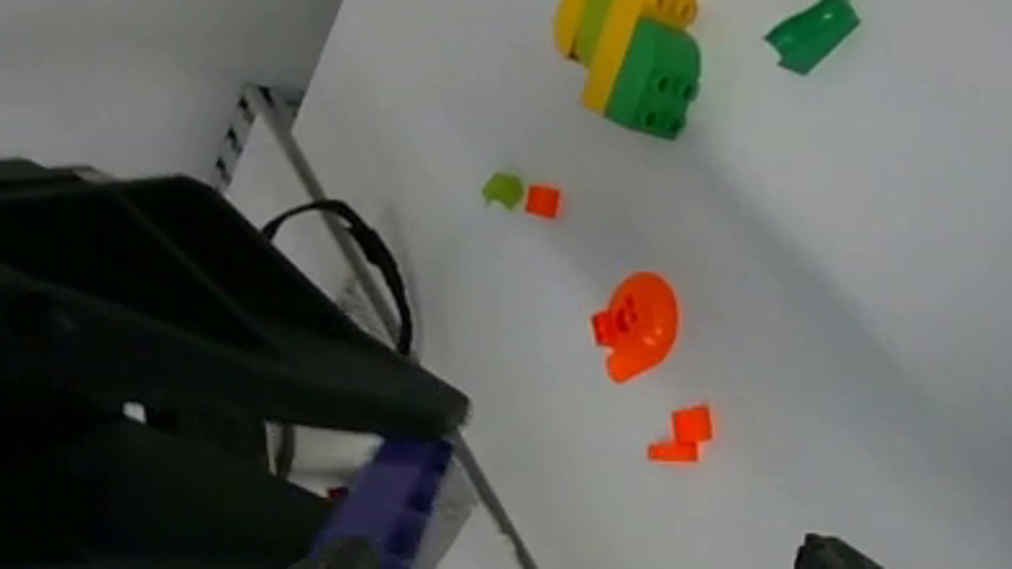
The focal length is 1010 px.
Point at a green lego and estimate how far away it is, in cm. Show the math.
Pixel: (654, 85)
Endpoints: (639, 128), (678, 31)
Span in the image = sqrt((678 - 639)**2 + (128 - 31)**2) = 105 px
True span ~ 4.7 cm
Depth = focal length * true span / span in the image = 1010 * 4.7 / 105 = 45.2 cm
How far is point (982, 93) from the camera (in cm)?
36.5
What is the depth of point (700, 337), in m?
0.464
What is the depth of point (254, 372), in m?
0.179
